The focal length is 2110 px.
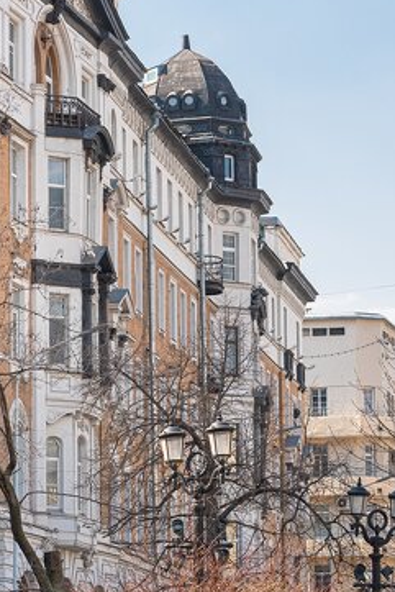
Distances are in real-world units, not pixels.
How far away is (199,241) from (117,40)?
1556 centimetres

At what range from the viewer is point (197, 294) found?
258 feet

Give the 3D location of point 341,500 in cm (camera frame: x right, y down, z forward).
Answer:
(227, 323, 3323)

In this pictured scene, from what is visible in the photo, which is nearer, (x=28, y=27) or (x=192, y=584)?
(x=192, y=584)

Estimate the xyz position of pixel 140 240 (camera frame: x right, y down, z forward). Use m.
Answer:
(-1.85, -1.80, 68.15)

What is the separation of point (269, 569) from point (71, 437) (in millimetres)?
29168

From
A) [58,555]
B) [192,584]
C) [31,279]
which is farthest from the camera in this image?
[31,279]

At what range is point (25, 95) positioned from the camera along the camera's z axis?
54.6 m

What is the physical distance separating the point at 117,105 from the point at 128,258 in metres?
4.78

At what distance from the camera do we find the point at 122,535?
203 feet

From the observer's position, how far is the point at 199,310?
76440mm

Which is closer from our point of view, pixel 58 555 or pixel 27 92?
pixel 58 555

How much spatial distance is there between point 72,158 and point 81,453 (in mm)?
7921

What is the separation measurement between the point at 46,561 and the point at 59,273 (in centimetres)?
3764

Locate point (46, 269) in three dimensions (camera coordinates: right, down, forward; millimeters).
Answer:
(-3910, -681, 54659)

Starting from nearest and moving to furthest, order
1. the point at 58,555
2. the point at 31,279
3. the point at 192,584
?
the point at 58,555 < the point at 192,584 < the point at 31,279

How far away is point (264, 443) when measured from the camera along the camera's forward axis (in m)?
40.9

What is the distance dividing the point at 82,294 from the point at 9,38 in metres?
7.14

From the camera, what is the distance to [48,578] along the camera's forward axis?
59.8ft

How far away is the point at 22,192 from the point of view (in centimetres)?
5459

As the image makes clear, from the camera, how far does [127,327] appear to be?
64.4 metres

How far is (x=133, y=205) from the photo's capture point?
6687 centimetres
